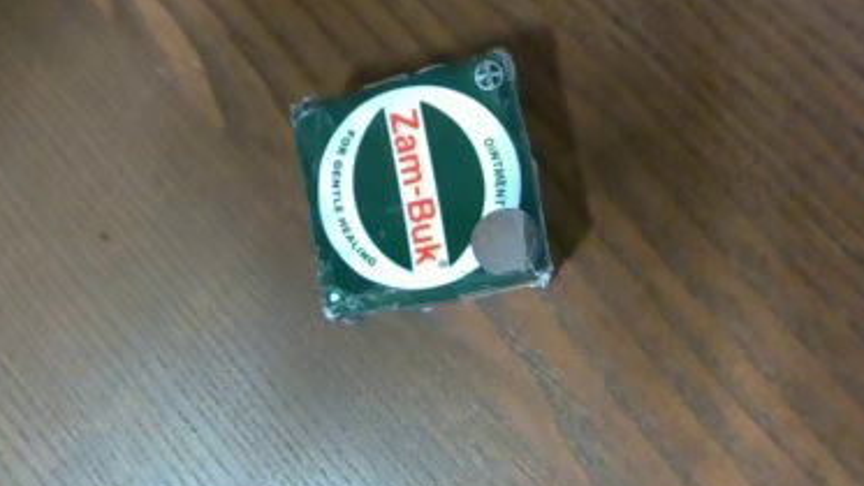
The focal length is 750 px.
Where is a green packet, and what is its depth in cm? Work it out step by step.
Location: (415, 146)
Edges: (310, 205), (536, 165)
Span in pixels = sqrt((536 - 310)**2 + (205 - 165)**2) = 230 px
Actual span ~ 6.2 cm
Depth = focal length * actual span / span in pixels = 750 * 6.2 / 230 = 20.2 cm
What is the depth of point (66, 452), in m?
0.26
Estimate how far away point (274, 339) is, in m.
0.24
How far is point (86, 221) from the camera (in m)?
0.26
